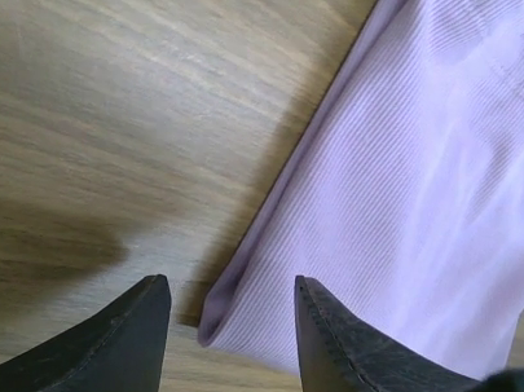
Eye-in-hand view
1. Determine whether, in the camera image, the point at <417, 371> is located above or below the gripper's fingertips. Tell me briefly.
In the camera image, the point at <417, 371> is below the gripper's fingertips.
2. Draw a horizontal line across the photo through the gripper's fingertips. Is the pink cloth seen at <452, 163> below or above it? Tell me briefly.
In the photo, the pink cloth seen at <452, 163> is above the gripper's fingertips.
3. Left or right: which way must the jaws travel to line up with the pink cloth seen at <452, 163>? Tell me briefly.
Easy: right.
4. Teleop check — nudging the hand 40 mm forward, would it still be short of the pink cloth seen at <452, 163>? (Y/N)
Y.
